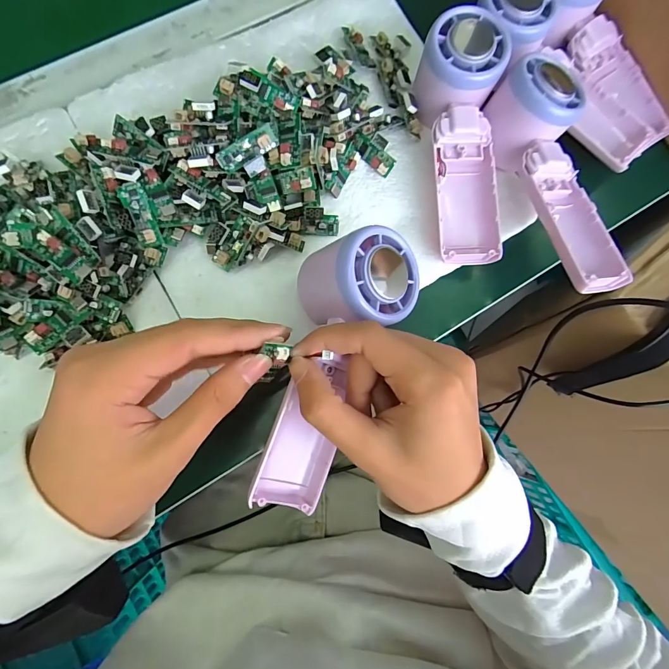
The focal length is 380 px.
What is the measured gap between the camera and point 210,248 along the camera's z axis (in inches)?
10.30

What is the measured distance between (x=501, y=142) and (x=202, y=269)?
0.761 ft

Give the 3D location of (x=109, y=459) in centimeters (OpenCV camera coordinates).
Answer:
(-9.8, 5.4, 16.7)

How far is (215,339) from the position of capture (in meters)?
0.178

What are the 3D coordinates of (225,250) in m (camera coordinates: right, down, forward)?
(-0.073, -0.057, 0.259)

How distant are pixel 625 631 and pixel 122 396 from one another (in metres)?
0.333

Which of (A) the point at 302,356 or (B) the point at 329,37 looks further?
(B) the point at 329,37

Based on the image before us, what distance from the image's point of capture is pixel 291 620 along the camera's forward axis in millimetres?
288

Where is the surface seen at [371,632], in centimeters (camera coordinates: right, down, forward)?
(2.7, 21.8, 28.2)

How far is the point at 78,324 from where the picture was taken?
0.235 meters

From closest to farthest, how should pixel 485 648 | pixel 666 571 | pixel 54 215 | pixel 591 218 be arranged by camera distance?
pixel 54 215, pixel 591 218, pixel 485 648, pixel 666 571

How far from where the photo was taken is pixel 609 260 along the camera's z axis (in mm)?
252

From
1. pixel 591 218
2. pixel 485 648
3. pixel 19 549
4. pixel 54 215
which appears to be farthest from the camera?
pixel 485 648

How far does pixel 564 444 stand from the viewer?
0.522 metres

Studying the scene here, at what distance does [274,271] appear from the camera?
0.271 meters

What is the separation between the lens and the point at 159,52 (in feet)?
1.009

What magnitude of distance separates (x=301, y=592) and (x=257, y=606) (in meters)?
0.036

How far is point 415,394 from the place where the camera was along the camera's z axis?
17.8 cm

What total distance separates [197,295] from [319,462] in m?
0.139

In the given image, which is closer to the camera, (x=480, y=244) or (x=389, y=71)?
(x=480, y=244)

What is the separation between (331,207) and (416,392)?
0.543 feet

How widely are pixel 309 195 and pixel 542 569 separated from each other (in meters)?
0.275
